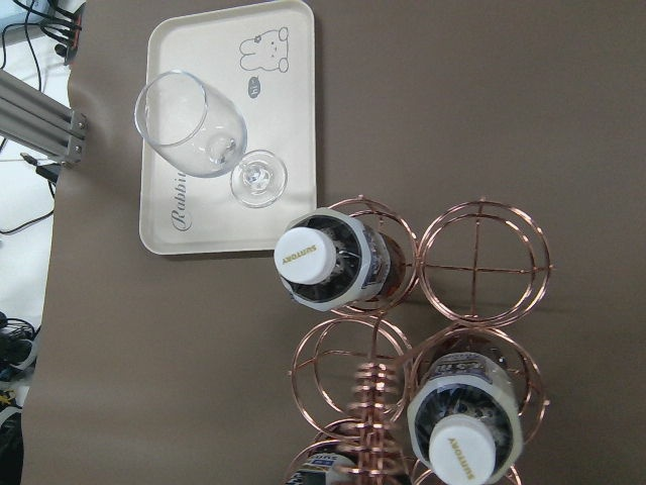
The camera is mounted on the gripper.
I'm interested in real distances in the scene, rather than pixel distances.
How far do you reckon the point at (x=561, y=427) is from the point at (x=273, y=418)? ~29.2 centimetres
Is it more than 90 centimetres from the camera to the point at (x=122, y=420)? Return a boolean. false
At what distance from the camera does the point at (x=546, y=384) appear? ~46.0 centimetres
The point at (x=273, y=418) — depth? ~51.5 centimetres
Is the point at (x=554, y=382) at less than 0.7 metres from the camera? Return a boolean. true
